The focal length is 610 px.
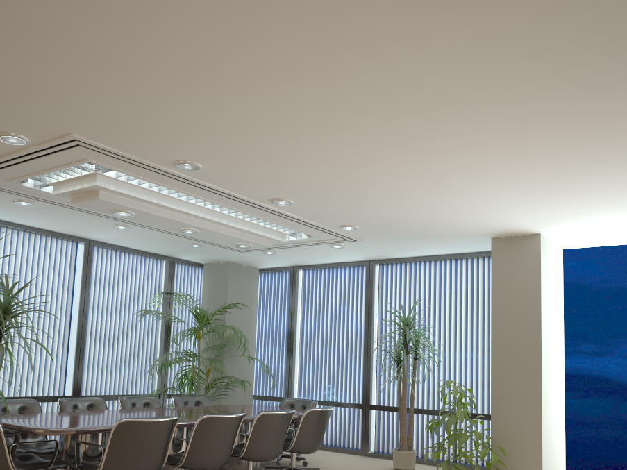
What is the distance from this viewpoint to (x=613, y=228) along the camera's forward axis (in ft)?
23.3

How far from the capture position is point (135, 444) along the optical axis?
4927 millimetres

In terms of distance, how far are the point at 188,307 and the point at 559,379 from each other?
5526 mm

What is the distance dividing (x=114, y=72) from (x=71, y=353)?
235 inches

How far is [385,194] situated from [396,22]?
9.92 ft

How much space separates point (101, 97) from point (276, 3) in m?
1.64

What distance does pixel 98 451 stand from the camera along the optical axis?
18.4ft

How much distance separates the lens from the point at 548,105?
4.00 metres

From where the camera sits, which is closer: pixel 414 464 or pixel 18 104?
pixel 18 104

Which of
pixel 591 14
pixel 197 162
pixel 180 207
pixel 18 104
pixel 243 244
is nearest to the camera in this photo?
pixel 591 14

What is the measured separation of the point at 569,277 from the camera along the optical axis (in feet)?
106

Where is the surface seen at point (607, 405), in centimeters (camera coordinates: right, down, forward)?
(1469, 849, 3029)

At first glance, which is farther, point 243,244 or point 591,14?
point 243,244

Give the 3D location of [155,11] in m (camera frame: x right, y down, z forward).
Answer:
(-0.78, -1.09, 3.09)

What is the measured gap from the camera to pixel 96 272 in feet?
29.7

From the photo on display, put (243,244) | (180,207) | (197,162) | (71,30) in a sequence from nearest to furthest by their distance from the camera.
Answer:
(71,30)
(197,162)
(180,207)
(243,244)

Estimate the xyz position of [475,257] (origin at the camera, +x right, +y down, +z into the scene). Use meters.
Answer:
(2.33, 0.34, 8.88)

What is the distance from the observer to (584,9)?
2.97 meters

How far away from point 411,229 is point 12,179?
4441 mm

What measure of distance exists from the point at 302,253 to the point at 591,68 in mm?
6264

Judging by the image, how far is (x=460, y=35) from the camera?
127 inches

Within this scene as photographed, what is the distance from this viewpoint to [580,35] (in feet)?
10.5

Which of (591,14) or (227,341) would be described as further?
(227,341)
